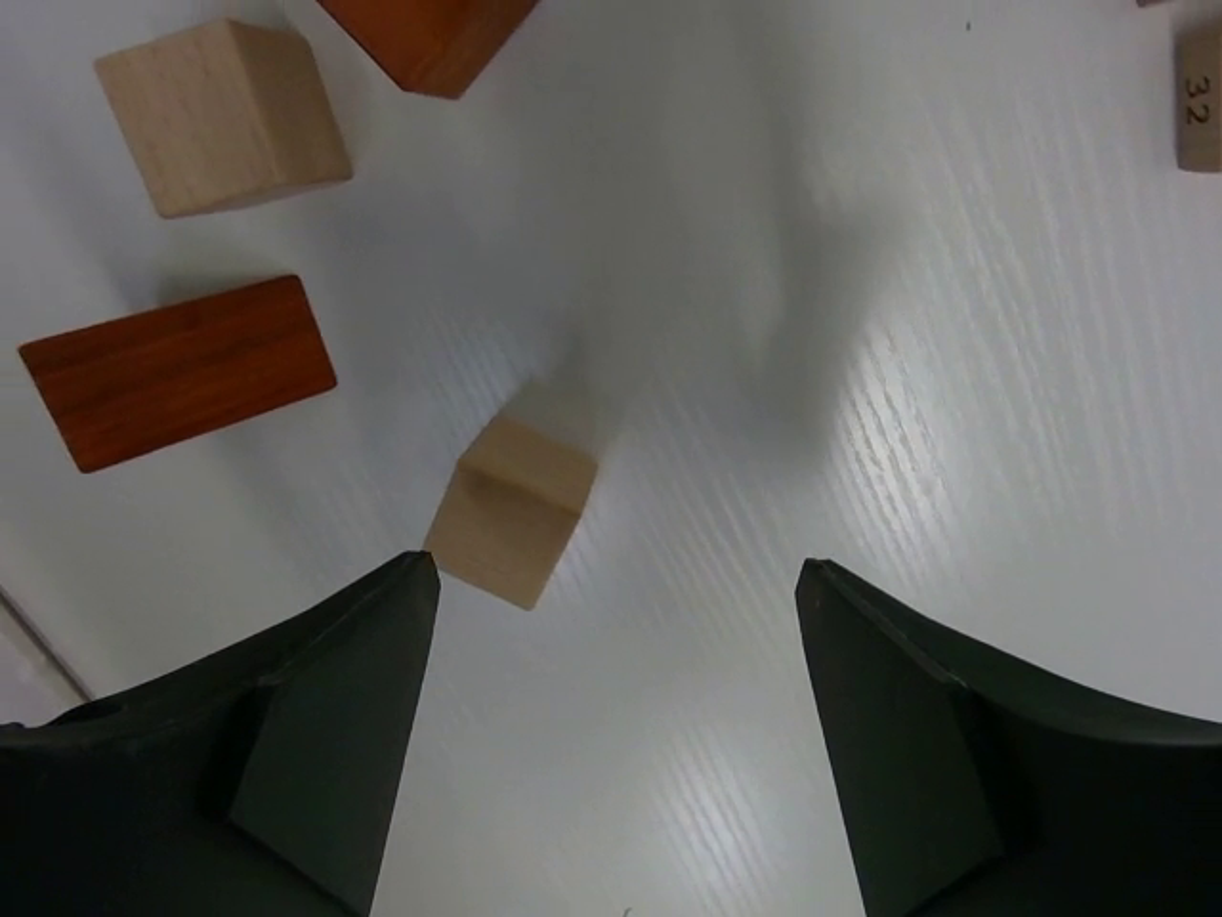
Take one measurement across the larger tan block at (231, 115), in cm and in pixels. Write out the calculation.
True size: about 4.0 cm
Edges: (131, 149), (321, 86)
Apparent size = sqrt((321 - 131)^2 + (149 - 86)^2) = 200 px
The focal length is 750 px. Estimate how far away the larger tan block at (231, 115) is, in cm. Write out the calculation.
Distance = focal length * true size / apparent size = 750 * 4.0 / 200 = 15.0 cm
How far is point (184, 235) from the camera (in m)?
0.180
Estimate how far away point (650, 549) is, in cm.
19.9
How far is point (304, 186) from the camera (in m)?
0.157
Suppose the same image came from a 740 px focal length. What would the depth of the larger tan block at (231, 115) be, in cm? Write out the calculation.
Distance = focal length * true size / apparent size = 740 * 4.0 / 200 = 14.8 cm
